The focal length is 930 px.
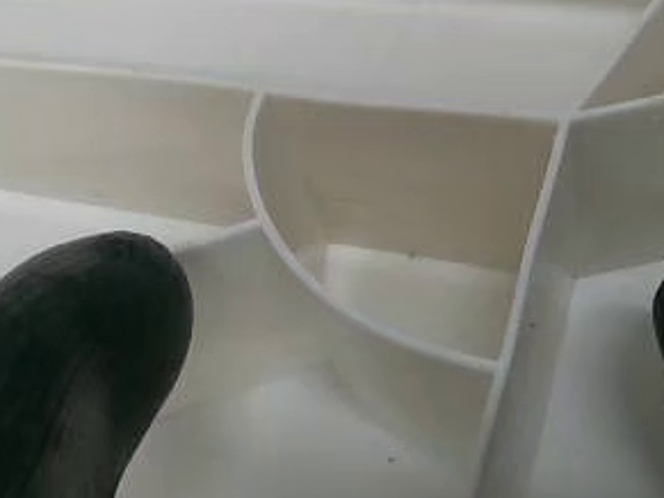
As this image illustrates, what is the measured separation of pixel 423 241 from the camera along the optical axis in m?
0.13

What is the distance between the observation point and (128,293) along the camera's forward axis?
89 mm

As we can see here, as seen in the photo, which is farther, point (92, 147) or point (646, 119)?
point (92, 147)

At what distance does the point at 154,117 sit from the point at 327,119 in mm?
33

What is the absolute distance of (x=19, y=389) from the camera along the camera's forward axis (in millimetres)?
69

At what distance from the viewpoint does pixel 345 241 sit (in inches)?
5.48

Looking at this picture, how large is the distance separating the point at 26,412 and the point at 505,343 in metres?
0.06

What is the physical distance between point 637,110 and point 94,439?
0.07 m

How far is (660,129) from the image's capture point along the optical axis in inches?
4.18

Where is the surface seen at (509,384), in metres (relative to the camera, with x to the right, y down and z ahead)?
(0.021, 0.016, 0.109)

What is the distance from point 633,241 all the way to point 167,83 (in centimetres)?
6.9

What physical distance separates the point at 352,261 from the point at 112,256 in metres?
0.05

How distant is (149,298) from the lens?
3.64 inches

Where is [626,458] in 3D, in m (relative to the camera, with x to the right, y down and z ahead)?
(0.036, 0.025, 0.113)

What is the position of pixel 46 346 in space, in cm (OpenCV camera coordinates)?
(-2.3, 0.8, 7.4)

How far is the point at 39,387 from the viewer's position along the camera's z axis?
7.0 cm

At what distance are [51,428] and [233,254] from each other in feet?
0.17

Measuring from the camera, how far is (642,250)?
12.3cm

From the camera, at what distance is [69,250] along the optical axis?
0.09 m
